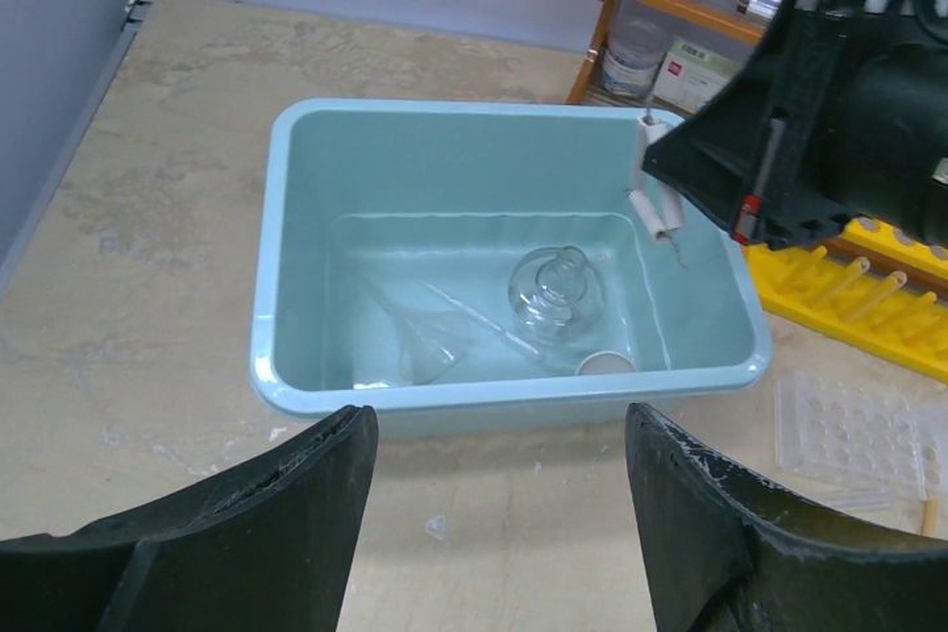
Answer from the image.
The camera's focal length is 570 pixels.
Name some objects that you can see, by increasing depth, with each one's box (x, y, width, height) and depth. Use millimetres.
light blue plastic bin: [250, 99, 522, 338]; 445 mm
clear funnel: [362, 279, 111, 105]; 452 mm
wooden stick: [919, 499, 20, 38]; 460 mm
clear plastic jar: [602, 17, 67, 80]; 556 mm

